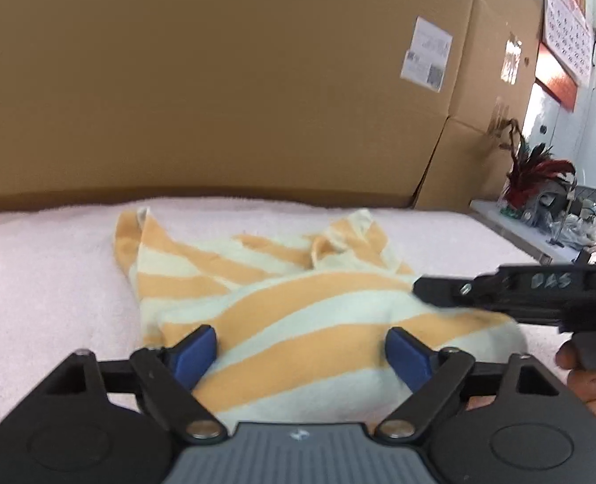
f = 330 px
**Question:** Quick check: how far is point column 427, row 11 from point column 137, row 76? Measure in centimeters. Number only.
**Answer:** 37

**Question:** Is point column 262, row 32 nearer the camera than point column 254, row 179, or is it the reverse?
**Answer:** point column 262, row 32

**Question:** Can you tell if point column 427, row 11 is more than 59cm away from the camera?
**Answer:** No

